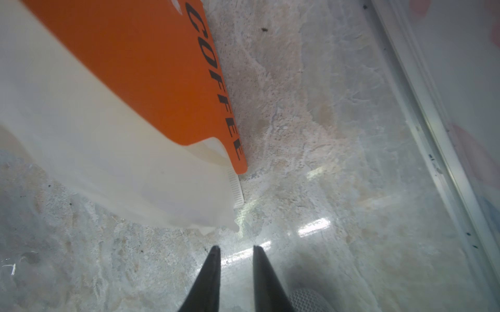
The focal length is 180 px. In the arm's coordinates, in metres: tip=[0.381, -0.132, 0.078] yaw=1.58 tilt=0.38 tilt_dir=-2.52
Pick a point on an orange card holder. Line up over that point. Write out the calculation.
Orange card holder: pixel (135, 67)
Spot straight below the gripper: (250, 203)
Gap right in the picture ≈ -0.022 m
Gap up in the picture ≈ 0.081 m
Picture right, in the arm's axes = (cos(yaw), sin(yaw)) = (cos(1.58), sin(1.58)) = (-0.009, 1.000)
Picture up, in the arm's axes = (-sin(yaw), cos(yaw)) = (-1.000, -0.009)
Move = gap right · picture right + gap up · picture up = -0.022 · (-0.009, 1.000) + 0.081 · (-1.000, -0.009) = (-0.081, -0.023) m
Target = tip + move = (0.381, -0.132) + (-0.081, -0.023) = (0.300, -0.155) m
Distance to move = √((-0.081)² + (-0.023)²) = 0.084 m
Lined up already (within 0.02 m)? 0.084 ≥ 0.02, so no
